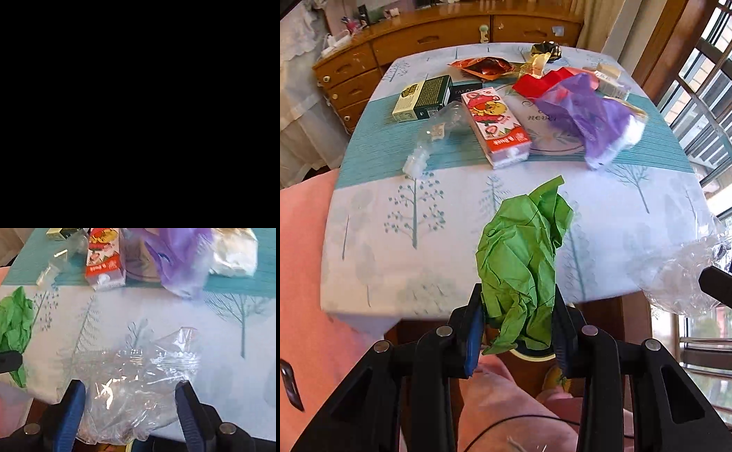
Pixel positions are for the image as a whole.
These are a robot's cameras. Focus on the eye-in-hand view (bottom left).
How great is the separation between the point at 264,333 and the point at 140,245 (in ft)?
0.762

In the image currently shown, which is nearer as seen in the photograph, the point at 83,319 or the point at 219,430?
the point at 219,430

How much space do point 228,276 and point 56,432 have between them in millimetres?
275

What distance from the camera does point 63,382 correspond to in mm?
278

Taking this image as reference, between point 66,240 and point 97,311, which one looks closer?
point 97,311

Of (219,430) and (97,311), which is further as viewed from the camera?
(97,311)

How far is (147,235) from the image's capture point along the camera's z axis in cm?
24.7

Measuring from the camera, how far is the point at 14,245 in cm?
132.1

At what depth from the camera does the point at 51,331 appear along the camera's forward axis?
322mm

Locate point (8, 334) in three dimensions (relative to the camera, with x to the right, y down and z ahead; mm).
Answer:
(-116, -3, 182)

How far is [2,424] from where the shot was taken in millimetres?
534

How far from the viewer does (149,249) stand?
240mm

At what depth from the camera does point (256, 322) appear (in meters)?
0.243

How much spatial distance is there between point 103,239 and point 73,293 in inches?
3.79

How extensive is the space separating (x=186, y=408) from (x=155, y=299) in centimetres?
21.2

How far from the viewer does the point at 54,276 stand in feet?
1.177

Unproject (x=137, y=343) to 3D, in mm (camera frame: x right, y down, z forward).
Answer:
(-1, 5, 275)

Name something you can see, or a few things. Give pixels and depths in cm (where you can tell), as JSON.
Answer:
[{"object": "clear plastic wrapper", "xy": [137, 384]}, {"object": "plastic bag", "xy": [181, 247], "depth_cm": 21.6}]
